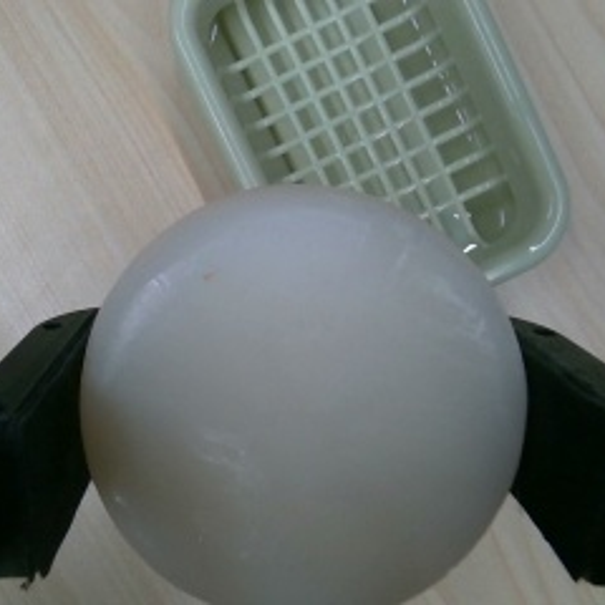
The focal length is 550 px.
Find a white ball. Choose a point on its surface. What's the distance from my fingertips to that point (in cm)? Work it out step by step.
Where the fingertips would meet: pixel (276, 334), depth: about 11.2 cm
White ball: pixel (303, 374), depth: about 7.2 cm
Forward = object depth - fingertip depth = 7.2 - 11.2 = -4.0 cm
Right of the fingertips: about 0.0 cm
Down from the fingertips: about 0.3 cm
Distance = sqrt(forward^2 + right^2 + down^2) = sqrt((-4.0)^2 + 0.0^2 + 0.3^2) = 4.0 cm
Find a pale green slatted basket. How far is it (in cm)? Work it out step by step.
Pixel: (361, 94)
Edge pixels: (220, 141), (545, 141)
Size in the image = 545 - 220 = 325 px
Actual size: about 9.5 cm
Depth = focal length * actual size / size in the image = 550 * 9.5 / 325 = 16.1 cm
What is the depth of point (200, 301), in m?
0.072
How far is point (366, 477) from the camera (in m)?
0.074
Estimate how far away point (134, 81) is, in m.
0.189
